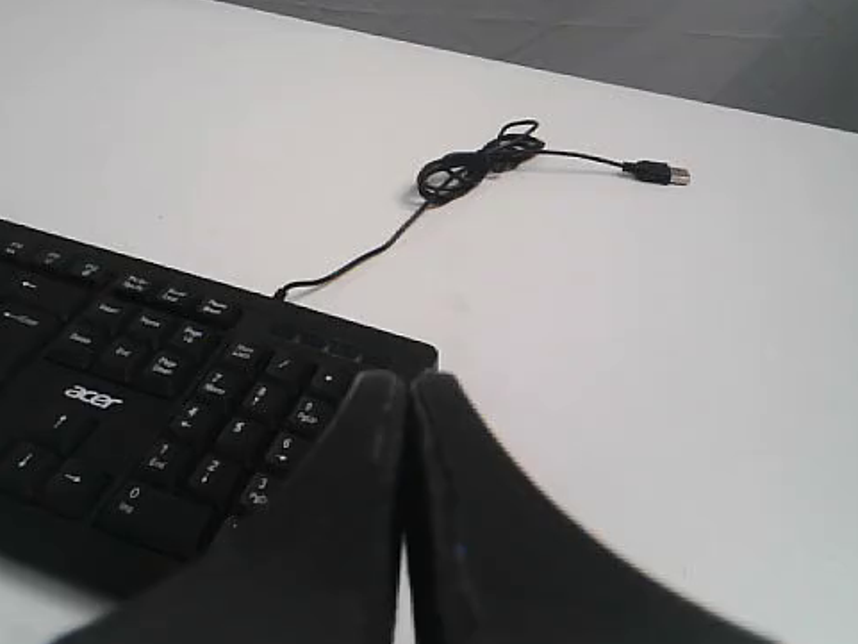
To get my fingers lined up with the keyboard located at (75,377), which way and how far do I move sideways? Report lengths in centimeters. Format: JSON Positive means left.
Answer: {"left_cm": 12.0}
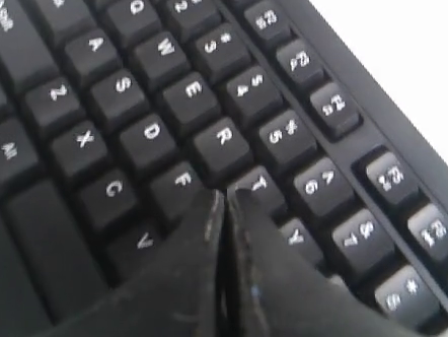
To get my fingers lined up with the keys located at (153,133), which way and how far do I move sideways? Report lengths in centimeters. Format: JSON Use signs: + is left.
Answer: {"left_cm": 2.1}
